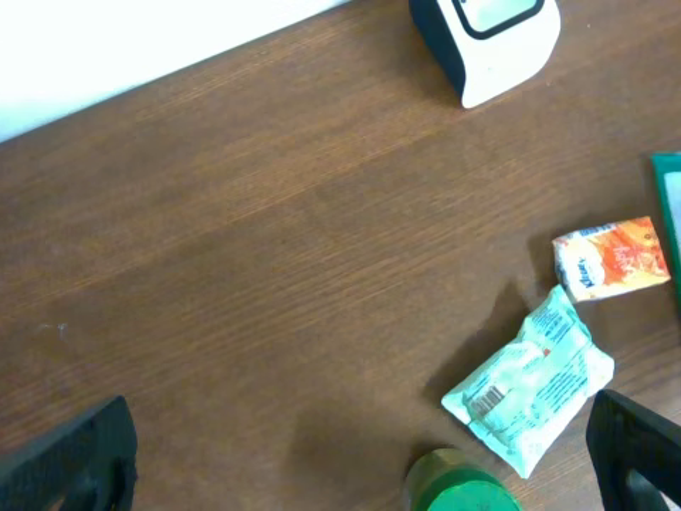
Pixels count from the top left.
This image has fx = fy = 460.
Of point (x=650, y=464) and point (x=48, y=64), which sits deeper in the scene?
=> Point (x=48, y=64).
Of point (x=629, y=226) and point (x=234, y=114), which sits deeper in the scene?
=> Point (x=234, y=114).
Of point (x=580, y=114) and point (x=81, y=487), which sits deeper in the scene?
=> Point (x=580, y=114).
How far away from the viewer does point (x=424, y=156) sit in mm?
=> 398 millimeters.
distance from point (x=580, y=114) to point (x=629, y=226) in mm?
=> 115 millimeters.
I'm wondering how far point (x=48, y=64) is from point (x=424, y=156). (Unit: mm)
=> 307 millimeters.
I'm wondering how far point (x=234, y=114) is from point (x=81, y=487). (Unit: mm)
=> 370 millimeters.
